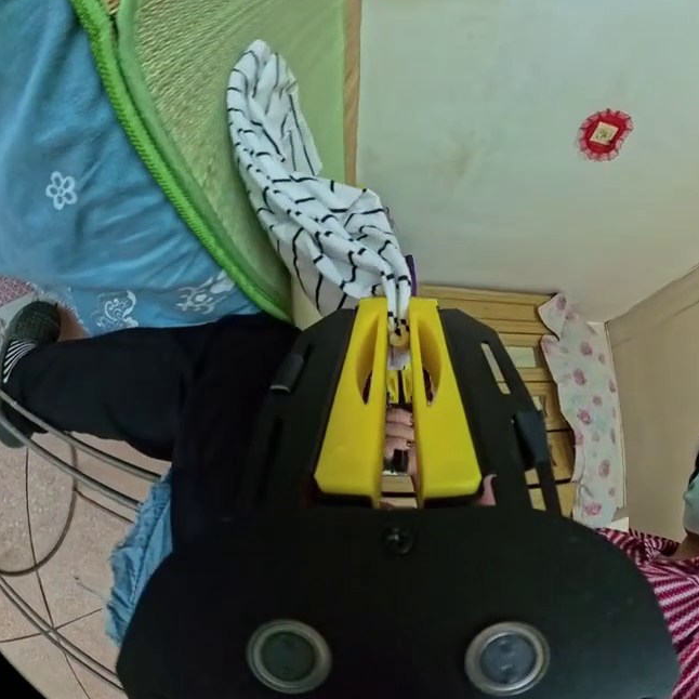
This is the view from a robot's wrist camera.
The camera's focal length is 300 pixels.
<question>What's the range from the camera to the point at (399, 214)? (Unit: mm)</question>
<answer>1459</answer>
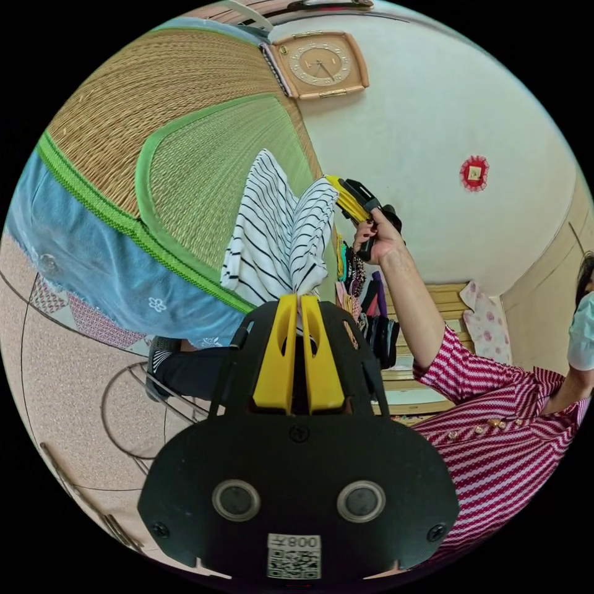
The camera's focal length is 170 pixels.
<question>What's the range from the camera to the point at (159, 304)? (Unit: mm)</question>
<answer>144</answer>
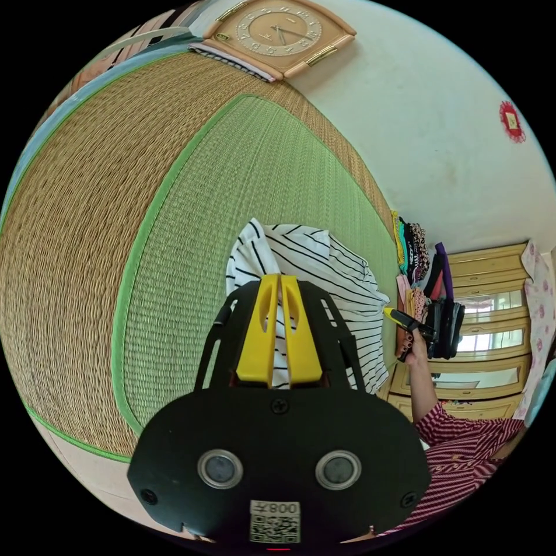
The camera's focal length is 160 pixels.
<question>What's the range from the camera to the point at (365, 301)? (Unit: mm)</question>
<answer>393</answer>
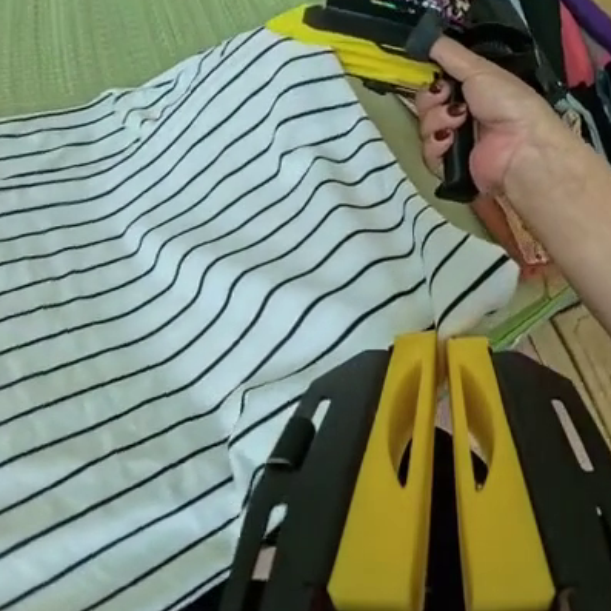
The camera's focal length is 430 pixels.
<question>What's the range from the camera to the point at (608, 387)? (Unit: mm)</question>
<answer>1330</answer>
